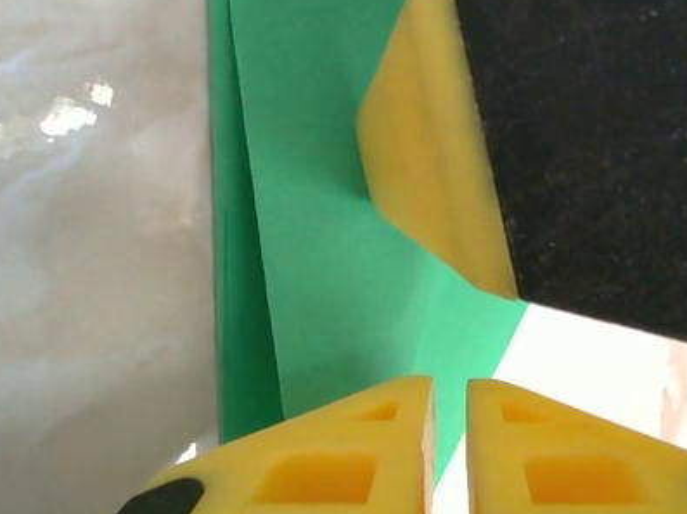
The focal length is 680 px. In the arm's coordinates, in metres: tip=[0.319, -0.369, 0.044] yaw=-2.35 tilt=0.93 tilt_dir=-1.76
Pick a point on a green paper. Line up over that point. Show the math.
Green paper: at (367, 310)
Going straight down, the gripper lands at: (328, 369)
Gap right in the image ≈ 0.009 m
Gap up in the image ≈ 0.008 m
Image right, in the arm's axes = (cos(yaw), sin(yaw)) = (cos(-2.35), sin(-2.35)) = (-0.703, -0.711)
Image up, in the arm's axes = (-sin(yaw), cos(yaw)) = (0.711, -0.703)
Move = gap right × image right + gap up × image up = 0.009 × (-0.703, -0.711) + 0.008 × (0.711, -0.703) = (-0.001, -0.012) m
Goal = tip + move = (0.319, -0.369) + (-0.001, -0.012) = (0.318, -0.381) m
Distance to move = √((-0.001)² + (-0.012)²) = 0.012 m
Lined up before moving (within 0.02 m)? 0.012 < 0.02, so yes
